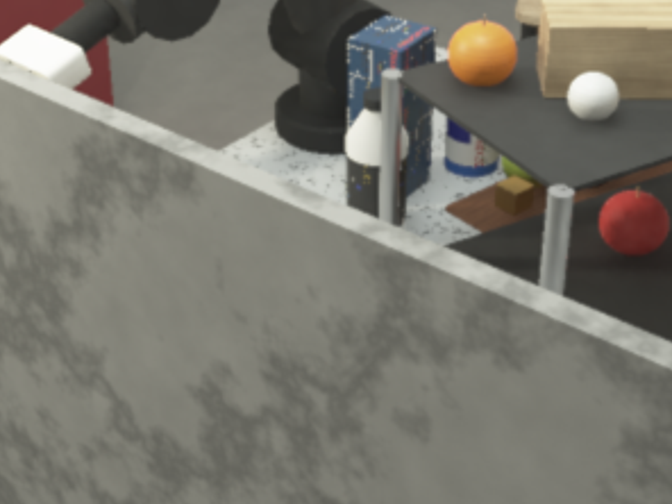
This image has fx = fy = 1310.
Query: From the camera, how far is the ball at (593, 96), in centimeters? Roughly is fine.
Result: 111
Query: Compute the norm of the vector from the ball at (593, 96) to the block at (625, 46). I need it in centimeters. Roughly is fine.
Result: 7
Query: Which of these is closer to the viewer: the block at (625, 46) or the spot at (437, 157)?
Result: block at (625, 46)
